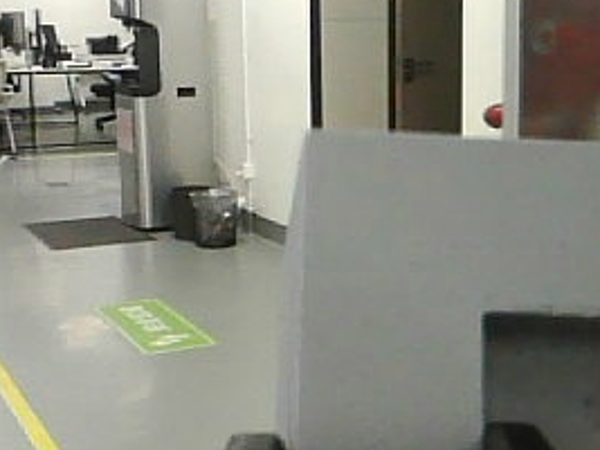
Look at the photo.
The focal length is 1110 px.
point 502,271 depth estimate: 117 millimetres
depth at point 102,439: 3020 millimetres
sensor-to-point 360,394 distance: 112 millimetres
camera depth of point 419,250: 116 millimetres
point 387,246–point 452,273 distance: 7 millimetres
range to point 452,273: 116 millimetres
